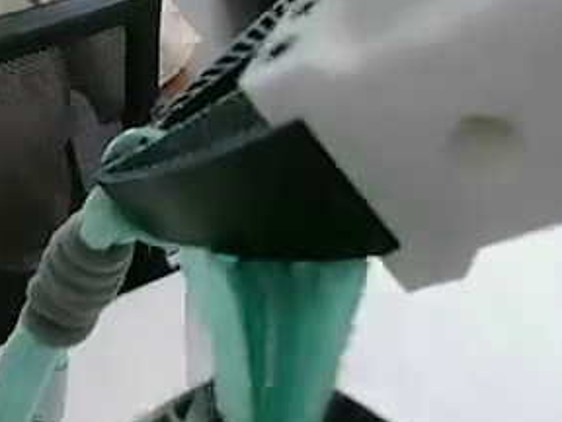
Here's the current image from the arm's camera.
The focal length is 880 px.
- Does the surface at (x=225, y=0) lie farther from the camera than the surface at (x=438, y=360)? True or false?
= true
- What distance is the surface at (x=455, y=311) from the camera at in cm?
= 48.8
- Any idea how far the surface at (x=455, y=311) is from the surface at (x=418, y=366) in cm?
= 4.9
